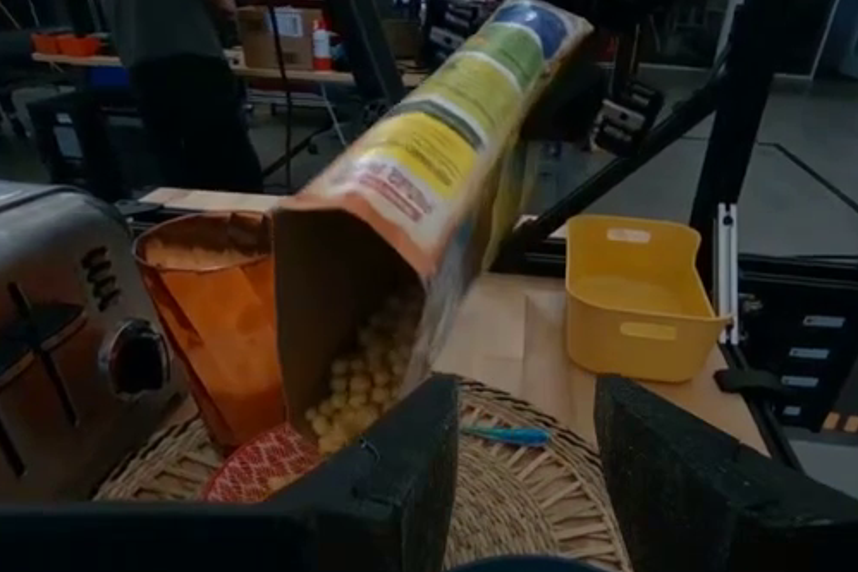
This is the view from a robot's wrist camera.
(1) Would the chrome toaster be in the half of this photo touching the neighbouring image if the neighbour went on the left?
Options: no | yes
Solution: yes
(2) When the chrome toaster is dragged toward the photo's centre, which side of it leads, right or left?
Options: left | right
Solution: right
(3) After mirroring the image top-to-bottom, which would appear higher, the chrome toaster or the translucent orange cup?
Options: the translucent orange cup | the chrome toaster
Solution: the chrome toaster
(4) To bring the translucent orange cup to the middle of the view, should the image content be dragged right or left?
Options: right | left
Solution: right
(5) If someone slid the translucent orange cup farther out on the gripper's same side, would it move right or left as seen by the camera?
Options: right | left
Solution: left
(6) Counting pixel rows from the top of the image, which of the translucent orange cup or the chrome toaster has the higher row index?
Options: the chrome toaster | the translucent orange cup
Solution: the chrome toaster
